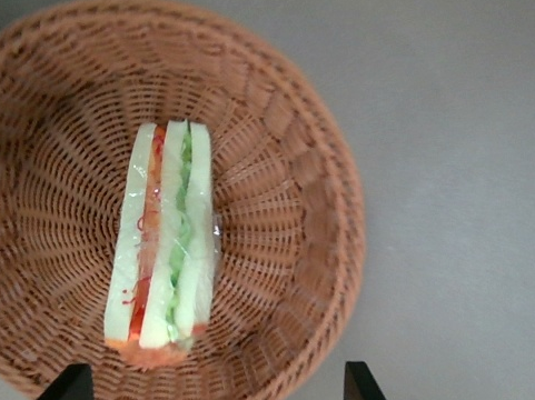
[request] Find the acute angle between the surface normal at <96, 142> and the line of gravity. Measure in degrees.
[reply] 6
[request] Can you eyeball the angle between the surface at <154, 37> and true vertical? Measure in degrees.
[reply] 31
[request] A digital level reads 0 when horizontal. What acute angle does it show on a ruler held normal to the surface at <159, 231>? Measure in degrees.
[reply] 46
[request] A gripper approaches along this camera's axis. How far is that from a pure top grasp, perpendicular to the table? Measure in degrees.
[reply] 9
